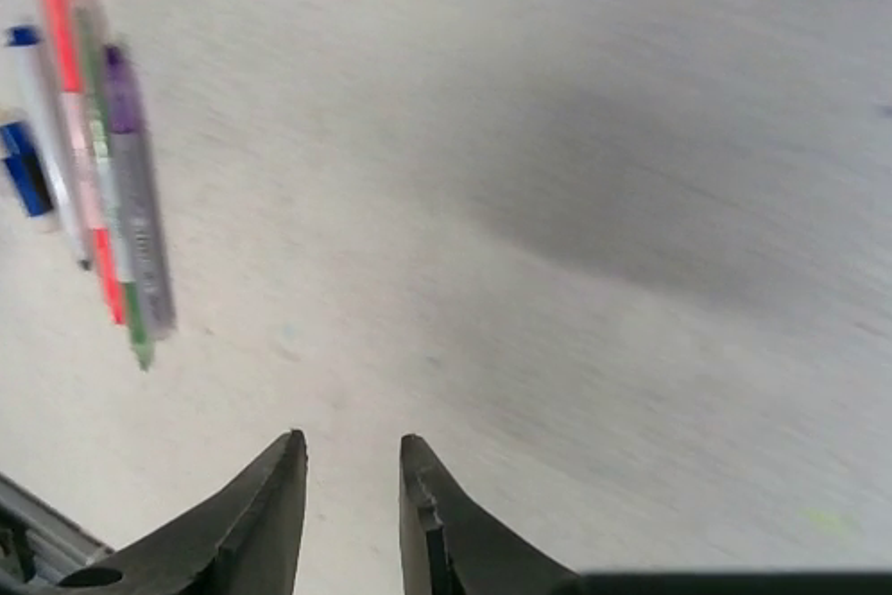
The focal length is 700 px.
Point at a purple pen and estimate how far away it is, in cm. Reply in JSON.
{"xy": [151, 291], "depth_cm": 26.1}
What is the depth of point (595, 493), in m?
0.216
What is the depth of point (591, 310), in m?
0.186
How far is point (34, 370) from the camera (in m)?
0.350
